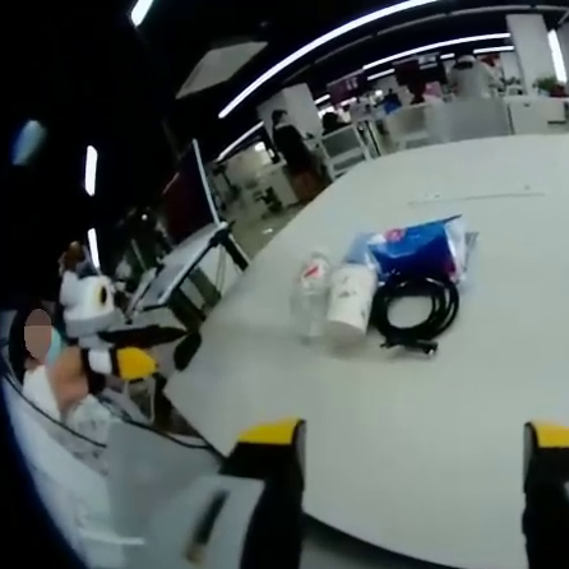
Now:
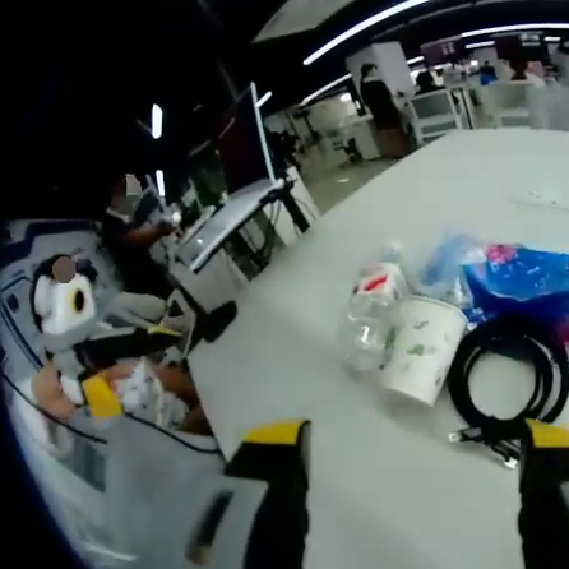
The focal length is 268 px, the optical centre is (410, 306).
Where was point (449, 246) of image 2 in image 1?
[361, 241]
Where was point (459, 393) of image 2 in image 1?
[382, 323]
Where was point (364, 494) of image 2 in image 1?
[329, 416]
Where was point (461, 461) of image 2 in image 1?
[394, 366]
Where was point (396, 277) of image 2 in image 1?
[324, 267]
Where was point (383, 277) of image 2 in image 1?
[316, 267]
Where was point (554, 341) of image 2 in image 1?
[441, 274]
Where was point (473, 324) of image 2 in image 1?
[384, 281]
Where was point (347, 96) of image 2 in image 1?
[261, 145]
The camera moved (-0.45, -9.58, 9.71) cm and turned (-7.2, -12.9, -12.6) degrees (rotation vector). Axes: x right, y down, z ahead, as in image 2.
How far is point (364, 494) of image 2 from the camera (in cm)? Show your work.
Same point in image 1: (329, 416)
Lens distortion: too large to triangulate
Depth ≈ 18.9 cm
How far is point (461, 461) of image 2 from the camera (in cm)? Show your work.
Same point in image 1: (394, 366)
Lens distortion: too large to triangulate
Depth ≈ 18.9 cm
